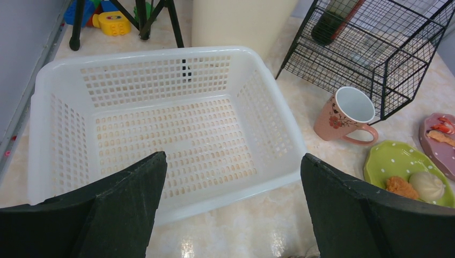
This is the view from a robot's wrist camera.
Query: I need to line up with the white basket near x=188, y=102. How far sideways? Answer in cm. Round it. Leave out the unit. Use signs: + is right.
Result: -9
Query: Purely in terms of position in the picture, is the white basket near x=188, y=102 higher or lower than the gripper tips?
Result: higher
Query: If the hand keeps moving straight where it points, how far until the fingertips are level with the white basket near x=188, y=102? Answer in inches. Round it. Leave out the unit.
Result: 10
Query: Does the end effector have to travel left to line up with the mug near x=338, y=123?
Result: no
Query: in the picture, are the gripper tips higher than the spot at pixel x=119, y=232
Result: yes
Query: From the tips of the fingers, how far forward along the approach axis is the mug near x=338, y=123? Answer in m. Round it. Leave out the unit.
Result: 0.20
